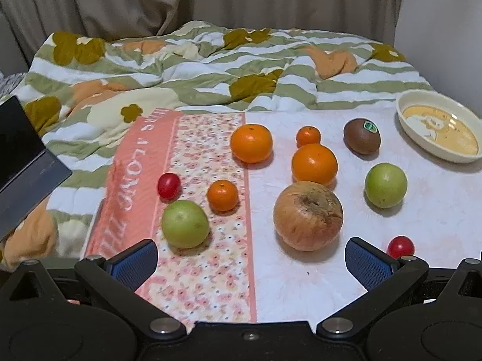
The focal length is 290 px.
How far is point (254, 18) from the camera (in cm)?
140.8
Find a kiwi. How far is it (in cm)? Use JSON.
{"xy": [361, 134], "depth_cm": 39.8}
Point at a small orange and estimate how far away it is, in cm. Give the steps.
Pixel: (313, 162)
Opposite edges: (292, 160), (337, 166)
Size in the image = sqrt((337 - 292)^2 + (166 - 160)^2) = 45 px
Physical size ≈ 5.7 cm
Distance = focal length * physical size / size in the image = 290 * 5.7 / 45 = 36.7 cm
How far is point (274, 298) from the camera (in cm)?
27.0
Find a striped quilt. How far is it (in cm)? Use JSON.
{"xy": [85, 90], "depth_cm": 83.0}
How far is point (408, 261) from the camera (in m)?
0.094
